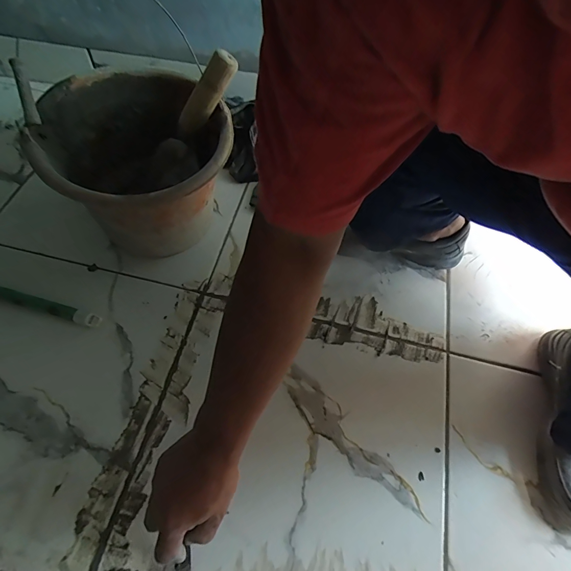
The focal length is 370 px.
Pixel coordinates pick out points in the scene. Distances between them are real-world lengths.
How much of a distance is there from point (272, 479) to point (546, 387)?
425mm

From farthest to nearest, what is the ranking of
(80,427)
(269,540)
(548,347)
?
(548,347), (80,427), (269,540)

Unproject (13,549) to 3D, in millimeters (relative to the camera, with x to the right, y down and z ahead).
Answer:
(-317, 308, 431)

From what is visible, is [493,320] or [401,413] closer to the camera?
[401,413]

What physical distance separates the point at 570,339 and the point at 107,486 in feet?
2.184

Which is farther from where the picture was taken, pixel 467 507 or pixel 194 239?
pixel 194 239

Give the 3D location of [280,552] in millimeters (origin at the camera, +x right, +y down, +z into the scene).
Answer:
(-6, 320, 442)

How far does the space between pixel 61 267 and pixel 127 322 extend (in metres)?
0.188

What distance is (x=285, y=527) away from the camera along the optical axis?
1.494 feet

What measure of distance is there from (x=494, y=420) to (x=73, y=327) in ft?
2.097

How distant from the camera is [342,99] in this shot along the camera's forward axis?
218 mm

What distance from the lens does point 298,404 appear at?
1.742 ft

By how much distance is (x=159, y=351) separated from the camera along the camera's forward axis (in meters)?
0.564

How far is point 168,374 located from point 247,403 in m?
0.219

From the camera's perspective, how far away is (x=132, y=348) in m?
0.562

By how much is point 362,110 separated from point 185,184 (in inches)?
12.13

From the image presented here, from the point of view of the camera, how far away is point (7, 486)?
1.521ft

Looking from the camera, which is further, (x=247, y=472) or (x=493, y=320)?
(x=493, y=320)

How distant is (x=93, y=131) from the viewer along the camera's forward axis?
24.07 inches

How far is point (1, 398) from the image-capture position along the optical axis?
0.511 m

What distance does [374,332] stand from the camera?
1.953ft

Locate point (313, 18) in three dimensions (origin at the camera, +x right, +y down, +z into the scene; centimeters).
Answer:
(1.4, -13.6, 18.8)

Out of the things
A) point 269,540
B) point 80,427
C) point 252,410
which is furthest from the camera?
point 80,427
